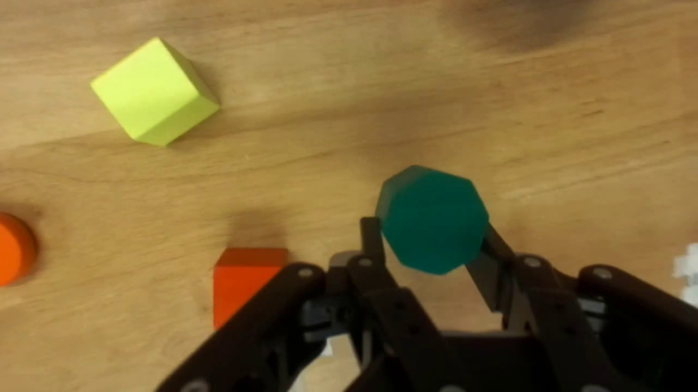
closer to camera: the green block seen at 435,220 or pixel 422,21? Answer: green block seen at 435,220
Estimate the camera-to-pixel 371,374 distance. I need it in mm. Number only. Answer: 84
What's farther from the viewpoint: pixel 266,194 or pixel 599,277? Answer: pixel 266,194
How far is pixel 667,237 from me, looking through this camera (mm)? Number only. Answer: 235
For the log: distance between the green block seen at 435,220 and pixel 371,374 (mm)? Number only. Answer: 72
